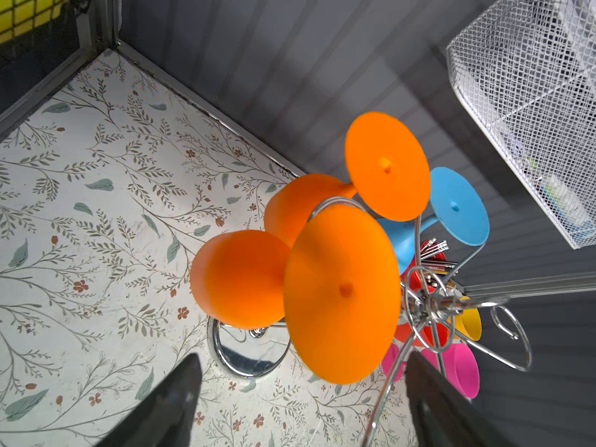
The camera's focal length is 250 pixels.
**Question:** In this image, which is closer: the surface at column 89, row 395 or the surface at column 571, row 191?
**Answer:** The surface at column 89, row 395

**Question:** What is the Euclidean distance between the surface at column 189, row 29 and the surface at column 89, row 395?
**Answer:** 51.4 cm

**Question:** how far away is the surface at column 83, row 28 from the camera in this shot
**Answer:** 41.5 cm

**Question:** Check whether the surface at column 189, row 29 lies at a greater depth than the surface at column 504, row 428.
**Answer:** No

